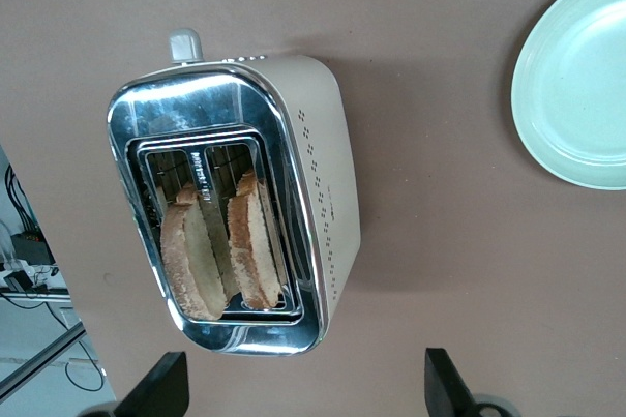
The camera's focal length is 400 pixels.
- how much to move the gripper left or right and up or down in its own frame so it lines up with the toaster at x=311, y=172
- Left by 0.7 cm / up by 7.6 cm
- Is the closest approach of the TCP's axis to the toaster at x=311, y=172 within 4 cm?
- No
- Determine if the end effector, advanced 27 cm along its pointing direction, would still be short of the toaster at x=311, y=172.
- No
